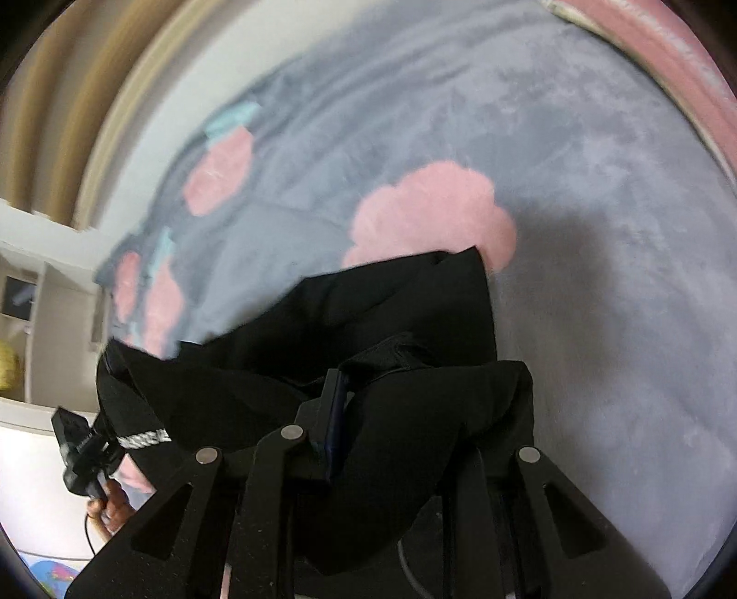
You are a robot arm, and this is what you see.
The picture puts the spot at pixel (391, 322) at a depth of 22 centimetres.
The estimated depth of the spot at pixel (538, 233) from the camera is 20 centimetres.
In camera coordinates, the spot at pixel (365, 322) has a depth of 24 centimetres.
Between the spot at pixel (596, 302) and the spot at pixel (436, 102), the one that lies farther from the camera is the spot at pixel (436, 102).
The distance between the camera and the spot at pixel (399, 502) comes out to 7 centimetres.
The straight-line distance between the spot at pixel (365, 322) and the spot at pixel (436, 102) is 27 centimetres.
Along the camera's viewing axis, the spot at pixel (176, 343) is 49 centimetres out.
